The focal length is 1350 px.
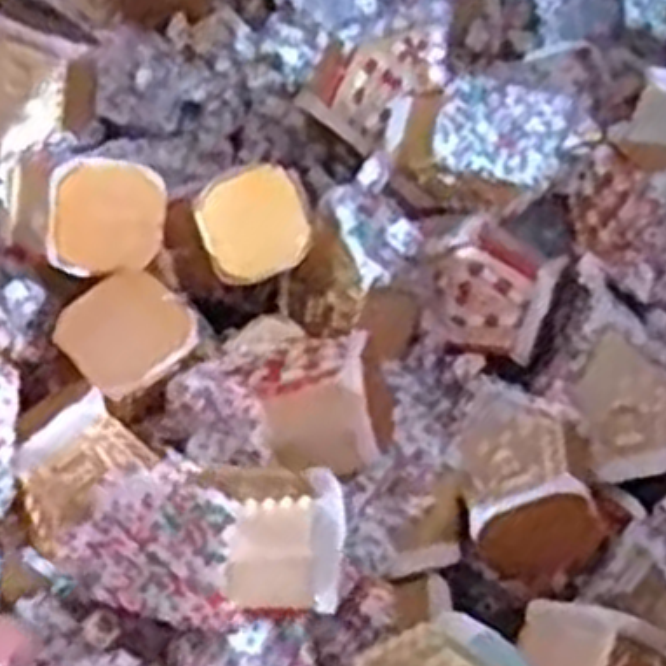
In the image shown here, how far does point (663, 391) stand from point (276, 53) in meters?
0.28

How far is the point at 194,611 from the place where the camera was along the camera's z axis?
45.6cm

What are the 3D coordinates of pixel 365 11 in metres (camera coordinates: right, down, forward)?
(0.015, -0.165, 0.707)

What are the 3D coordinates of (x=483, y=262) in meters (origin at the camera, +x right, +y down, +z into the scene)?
(0.071, -0.033, 0.657)

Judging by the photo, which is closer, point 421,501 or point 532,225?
point 421,501

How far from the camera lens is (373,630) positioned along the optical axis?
53.6cm

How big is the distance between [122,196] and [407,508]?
17.2 cm

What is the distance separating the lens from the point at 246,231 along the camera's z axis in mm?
595

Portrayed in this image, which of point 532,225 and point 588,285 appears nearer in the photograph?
point 588,285

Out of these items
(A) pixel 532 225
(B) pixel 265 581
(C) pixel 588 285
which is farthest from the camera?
(A) pixel 532 225

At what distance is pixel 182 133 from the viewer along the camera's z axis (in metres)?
0.73

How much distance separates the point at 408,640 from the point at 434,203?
0.26m

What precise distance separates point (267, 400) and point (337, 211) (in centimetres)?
13.8

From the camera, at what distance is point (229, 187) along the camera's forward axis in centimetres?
59.0

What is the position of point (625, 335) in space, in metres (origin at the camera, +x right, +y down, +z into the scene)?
(0.132, 0.002, 0.638)

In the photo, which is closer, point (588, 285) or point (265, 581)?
point (265, 581)

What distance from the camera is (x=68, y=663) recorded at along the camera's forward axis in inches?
18.72

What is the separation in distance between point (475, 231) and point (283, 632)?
0.25 m

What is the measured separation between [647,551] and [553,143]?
19.1 centimetres

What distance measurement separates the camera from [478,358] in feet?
2.18

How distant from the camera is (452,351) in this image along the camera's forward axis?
0.66m

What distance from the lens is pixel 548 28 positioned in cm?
80.3

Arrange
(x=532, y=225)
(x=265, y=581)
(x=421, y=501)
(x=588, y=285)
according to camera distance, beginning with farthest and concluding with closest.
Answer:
(x=532, y=225) → (x=588, y=285) → (x=421, y=501) → (x=265, y=581)
